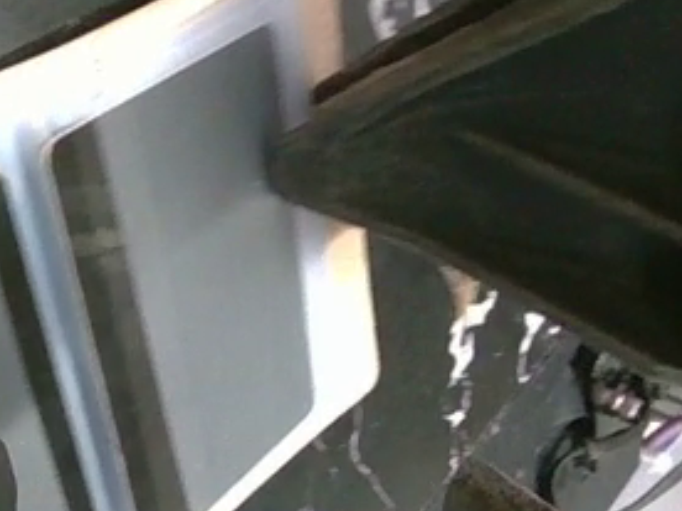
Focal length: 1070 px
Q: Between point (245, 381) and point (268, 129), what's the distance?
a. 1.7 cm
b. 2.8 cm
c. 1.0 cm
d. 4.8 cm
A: d
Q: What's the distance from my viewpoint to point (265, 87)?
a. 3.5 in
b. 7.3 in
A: b
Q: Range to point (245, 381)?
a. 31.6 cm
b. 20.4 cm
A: b
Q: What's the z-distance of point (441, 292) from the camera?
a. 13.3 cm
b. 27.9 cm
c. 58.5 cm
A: b
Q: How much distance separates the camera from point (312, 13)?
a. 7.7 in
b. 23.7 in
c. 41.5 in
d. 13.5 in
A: a
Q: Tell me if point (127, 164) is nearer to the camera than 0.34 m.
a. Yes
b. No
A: a
